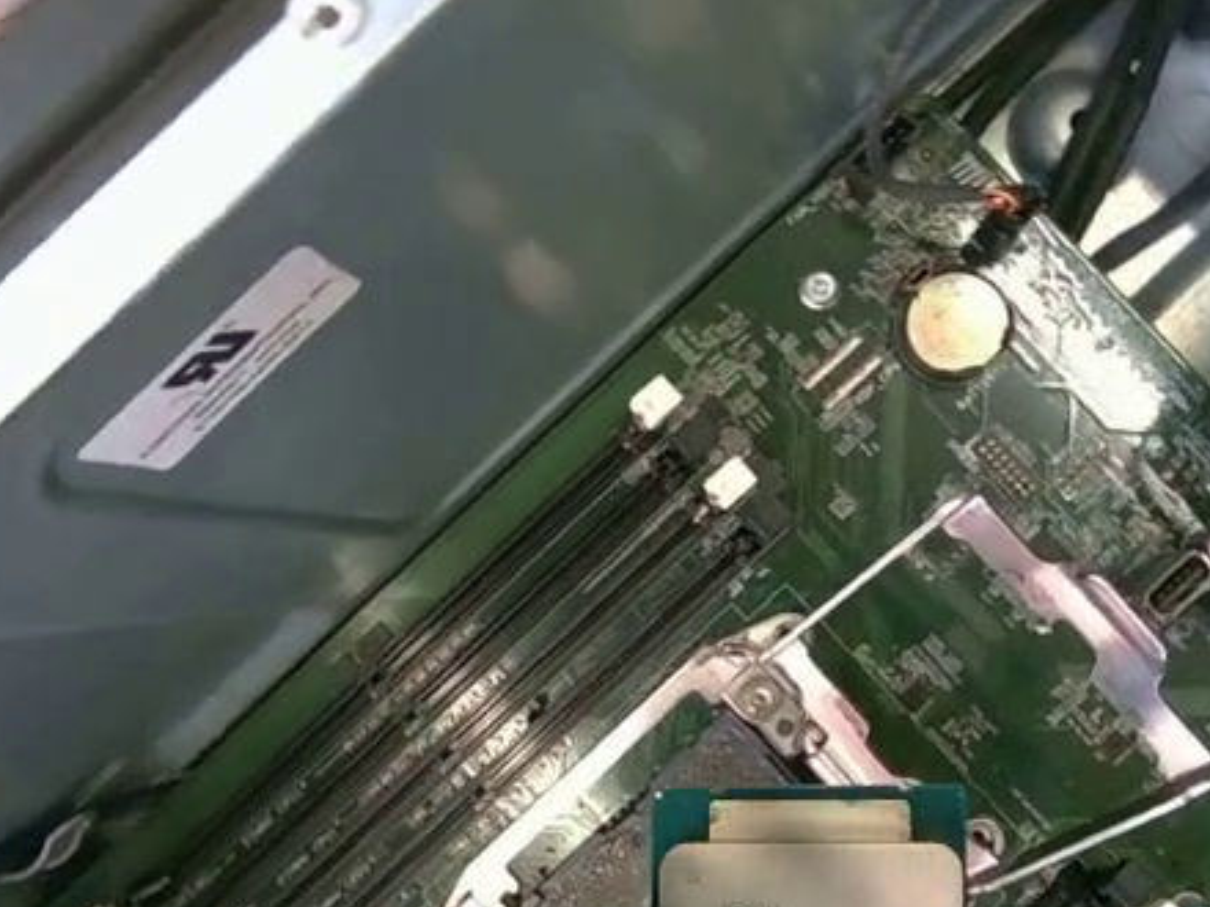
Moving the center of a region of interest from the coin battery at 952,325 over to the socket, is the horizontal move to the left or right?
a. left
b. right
a. left
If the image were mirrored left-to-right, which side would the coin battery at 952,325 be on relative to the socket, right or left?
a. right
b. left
b. left
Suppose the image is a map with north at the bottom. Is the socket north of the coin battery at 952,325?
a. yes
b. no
a. yes
